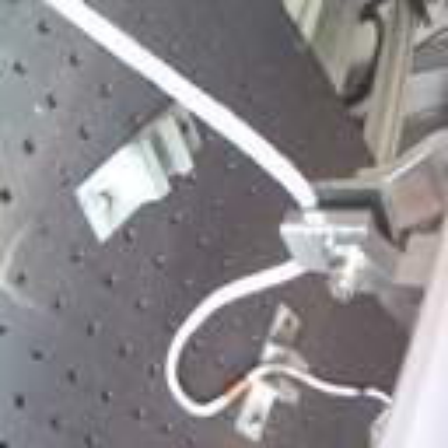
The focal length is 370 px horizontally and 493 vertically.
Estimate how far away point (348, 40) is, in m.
0.61
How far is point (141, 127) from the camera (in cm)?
23.5
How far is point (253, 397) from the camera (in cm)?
29.2
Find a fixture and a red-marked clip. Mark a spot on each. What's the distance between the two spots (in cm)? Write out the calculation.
Fixture: pixel (138, 166), depth ≈ 21.5 cm
Red-marked clip: pixel (271, 376), depth ≈ 29.9 cm
Offset across the image ≈ 15.0 cm
Depth offset = 29.9 - 21.5 = 8.4 cm
Straight-line distance = √(offset across the image² + depth offset²) = √(15.0² + 8.4²) = 17.2 cm
